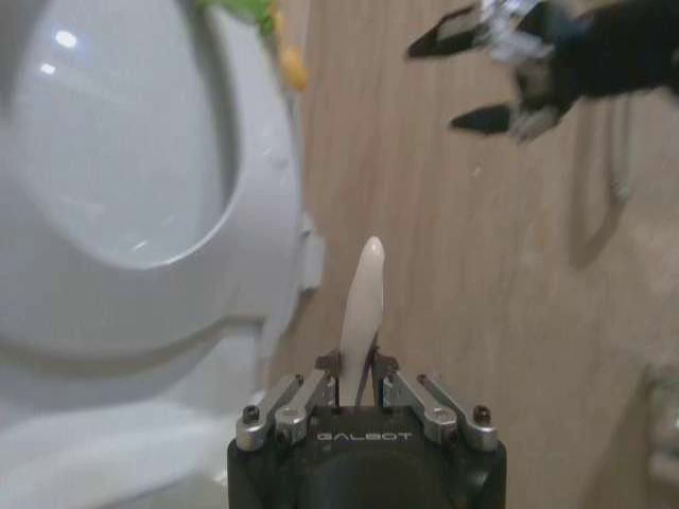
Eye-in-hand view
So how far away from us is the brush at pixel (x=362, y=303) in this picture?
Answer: About 18.8 cm.
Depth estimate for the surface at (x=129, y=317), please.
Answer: It's roughly 30.9 cm from the lens.
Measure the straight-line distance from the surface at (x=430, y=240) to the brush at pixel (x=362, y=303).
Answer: About 52.1 cm, straight-line.
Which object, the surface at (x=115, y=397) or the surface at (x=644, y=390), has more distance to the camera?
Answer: The surface at (x=644, y=390) is farther.
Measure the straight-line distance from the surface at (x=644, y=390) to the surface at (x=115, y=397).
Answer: 63.6 cm or so.
